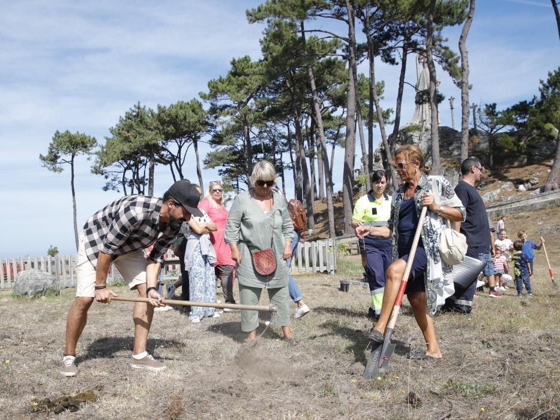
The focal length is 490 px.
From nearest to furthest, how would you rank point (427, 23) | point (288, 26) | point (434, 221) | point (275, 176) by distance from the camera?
point (434, 221) < point (275, 176) < point (427, 23) < point (288, 26)

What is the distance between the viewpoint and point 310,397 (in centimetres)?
349

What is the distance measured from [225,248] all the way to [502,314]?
386cm

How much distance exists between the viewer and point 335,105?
32.1 m

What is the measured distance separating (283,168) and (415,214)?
4184 centimetres

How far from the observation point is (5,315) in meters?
7.67

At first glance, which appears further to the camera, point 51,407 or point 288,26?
point 288,26

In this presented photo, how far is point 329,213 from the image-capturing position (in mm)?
25783

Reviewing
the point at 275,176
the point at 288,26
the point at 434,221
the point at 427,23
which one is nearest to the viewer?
the point at 434,221

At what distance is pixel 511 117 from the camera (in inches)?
1137

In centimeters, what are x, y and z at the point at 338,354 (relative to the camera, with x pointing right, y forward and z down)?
(54, 455, 135)

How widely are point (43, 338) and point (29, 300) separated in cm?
457

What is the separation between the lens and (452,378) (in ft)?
12.1

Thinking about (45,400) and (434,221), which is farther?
(434,221)

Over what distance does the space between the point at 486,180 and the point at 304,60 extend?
14265 mm

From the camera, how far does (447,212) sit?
4.06 m

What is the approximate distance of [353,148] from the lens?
2246 centimetres

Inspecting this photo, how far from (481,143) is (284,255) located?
107 ft

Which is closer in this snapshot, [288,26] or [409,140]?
[288,26]

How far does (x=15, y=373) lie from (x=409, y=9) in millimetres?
21862

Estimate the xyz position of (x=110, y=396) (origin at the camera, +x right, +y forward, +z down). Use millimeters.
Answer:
(-1239, 3579, 1364)

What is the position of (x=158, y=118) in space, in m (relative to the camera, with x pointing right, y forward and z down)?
(-9.20, 37.12, -6.95)

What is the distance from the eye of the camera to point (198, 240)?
6952mm
